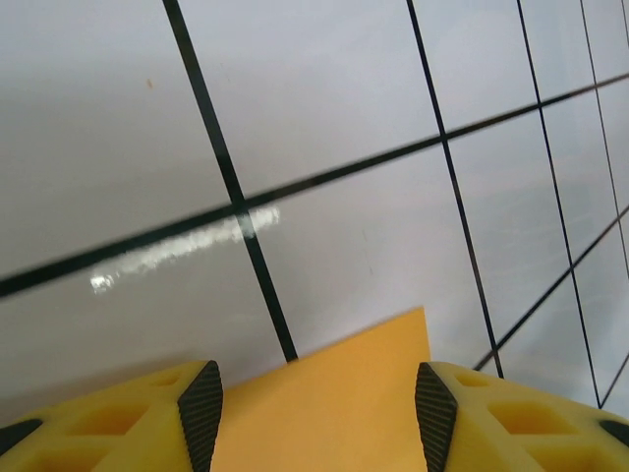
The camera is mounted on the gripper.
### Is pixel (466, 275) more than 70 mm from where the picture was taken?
Yes.

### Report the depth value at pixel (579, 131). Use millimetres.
254 mm.

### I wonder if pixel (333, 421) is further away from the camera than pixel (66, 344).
Yes.

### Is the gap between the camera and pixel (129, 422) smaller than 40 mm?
No.

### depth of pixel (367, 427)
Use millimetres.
129 mm.

